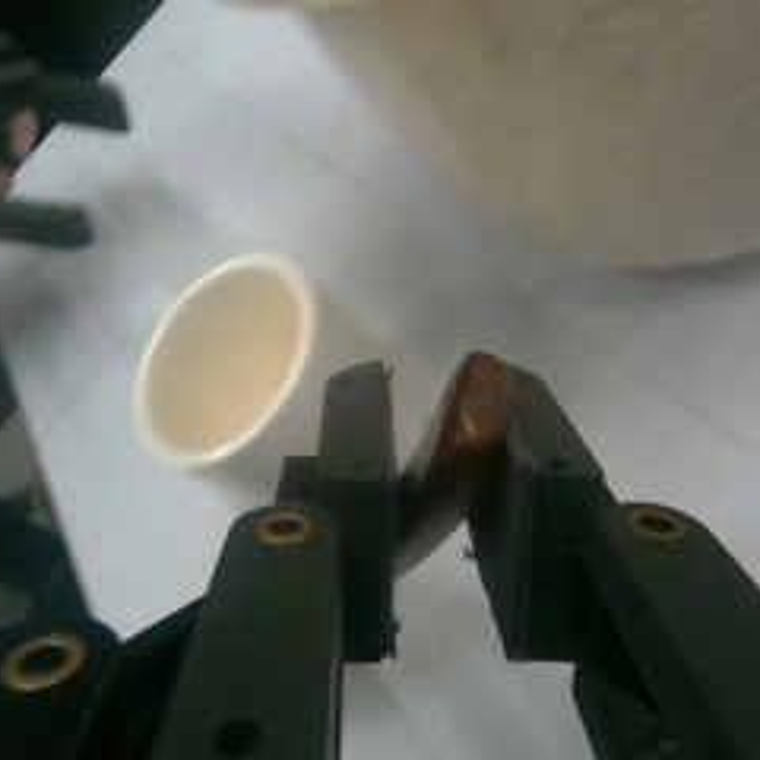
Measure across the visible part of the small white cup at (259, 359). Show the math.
Actual size: about 6.0 cm
Endpoints: (167, 463), (319, 293)
Size in pixels = sqrt((319 - 167)^2 + (463 - 293)^2) = 228 px
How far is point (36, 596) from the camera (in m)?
0.546
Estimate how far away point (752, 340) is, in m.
0.179
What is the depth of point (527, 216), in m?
0.175
